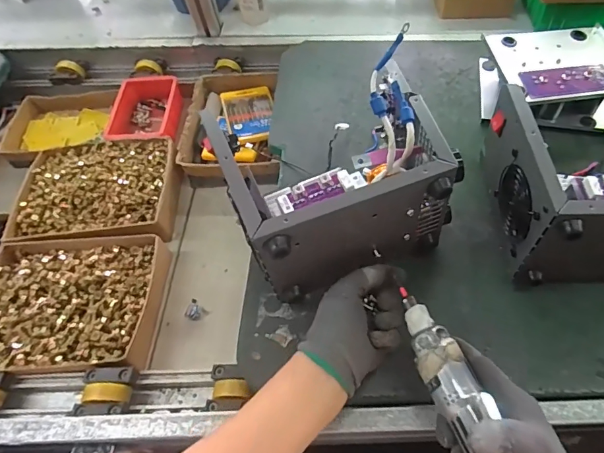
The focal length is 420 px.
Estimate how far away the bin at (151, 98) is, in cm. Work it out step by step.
Opposite edges: (112, 108), (182, 108)
True size ≈ 12.5 cm
Size in pixels = 182 − 112 = 70 px
Distance from the camera = focal length × true size / size in pixels = 420 × 12.5 / 70 = 75.0 cm
